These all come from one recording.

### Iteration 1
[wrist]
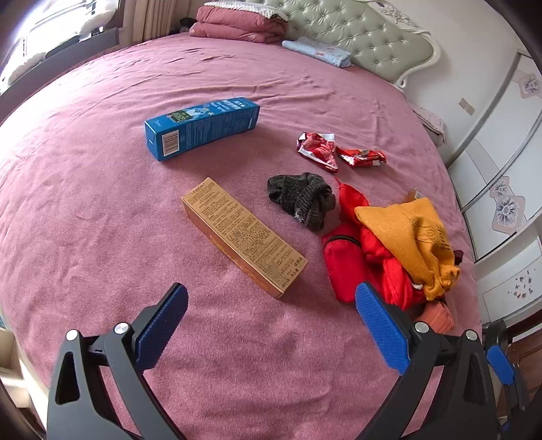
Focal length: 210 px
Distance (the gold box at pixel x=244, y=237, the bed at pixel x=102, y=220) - 0.17 m
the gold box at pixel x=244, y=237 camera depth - 0.17 m

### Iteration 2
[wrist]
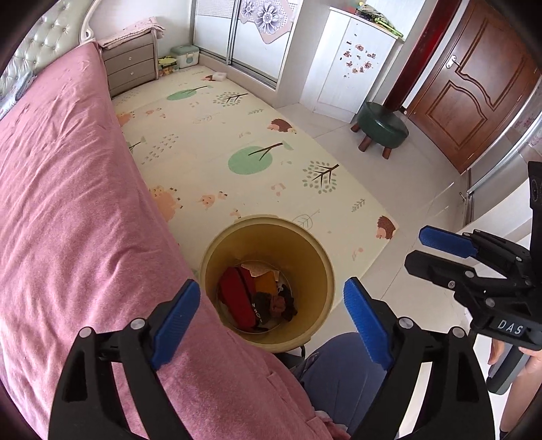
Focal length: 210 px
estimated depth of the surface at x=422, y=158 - 1.36 m

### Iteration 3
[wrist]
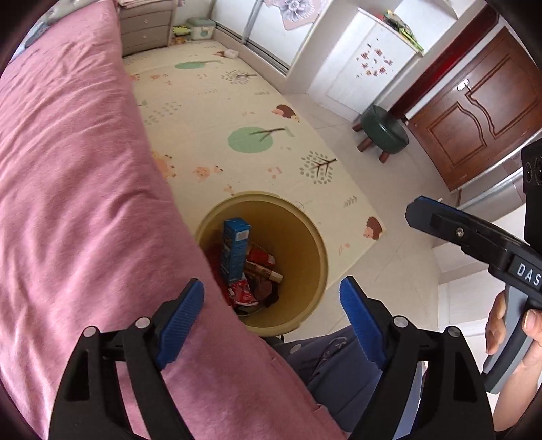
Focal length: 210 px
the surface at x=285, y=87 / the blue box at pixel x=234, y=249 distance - 1.06 m
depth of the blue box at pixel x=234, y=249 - 0.49 m
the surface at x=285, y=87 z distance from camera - 1.05 m
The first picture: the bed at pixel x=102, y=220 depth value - 0.18 m
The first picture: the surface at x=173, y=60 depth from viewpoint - 0.51 m
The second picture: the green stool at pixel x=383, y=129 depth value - 0.94 m
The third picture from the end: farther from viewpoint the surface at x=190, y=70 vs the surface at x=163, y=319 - the surface at x=190, y=70
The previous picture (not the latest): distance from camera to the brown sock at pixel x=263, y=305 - 0.58 m
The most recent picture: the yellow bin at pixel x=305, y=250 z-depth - 0.50 m
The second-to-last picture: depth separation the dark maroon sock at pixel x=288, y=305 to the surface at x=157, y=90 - 0.46 m
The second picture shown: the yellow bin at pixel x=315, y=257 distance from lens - 0.48 m
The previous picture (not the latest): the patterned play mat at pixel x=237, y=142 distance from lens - 0.93 m
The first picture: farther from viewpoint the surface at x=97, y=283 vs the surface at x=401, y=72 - the surface at x=401, y=72
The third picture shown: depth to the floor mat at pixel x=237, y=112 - 0.89 m
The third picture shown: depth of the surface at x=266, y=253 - 0.61 m
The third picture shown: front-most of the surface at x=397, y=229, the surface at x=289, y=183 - the surface at x=289, y=183
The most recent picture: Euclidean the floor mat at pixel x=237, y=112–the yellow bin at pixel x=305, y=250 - 0.76 m
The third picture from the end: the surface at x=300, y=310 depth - 0.18 m
